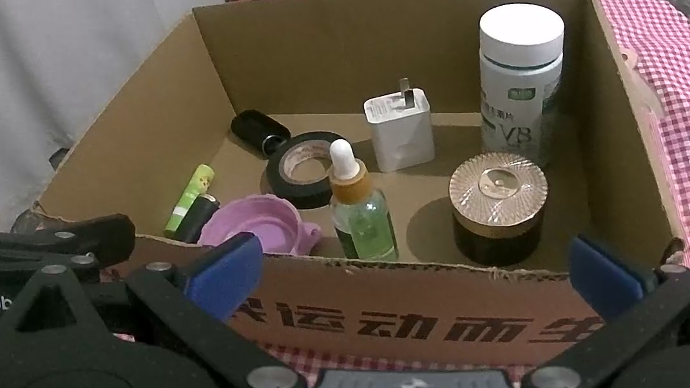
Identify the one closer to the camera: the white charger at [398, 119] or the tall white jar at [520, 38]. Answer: The tall white jar is in front.
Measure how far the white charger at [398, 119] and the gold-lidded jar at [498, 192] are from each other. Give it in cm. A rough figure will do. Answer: roughly 9 cm
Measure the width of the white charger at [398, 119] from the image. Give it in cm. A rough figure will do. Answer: About 4 cm, judging by the image.
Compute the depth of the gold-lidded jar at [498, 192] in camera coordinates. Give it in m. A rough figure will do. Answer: Maybe 0.25 m.
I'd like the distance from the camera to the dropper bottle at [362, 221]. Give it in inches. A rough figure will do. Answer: I'd estimate 9 in.
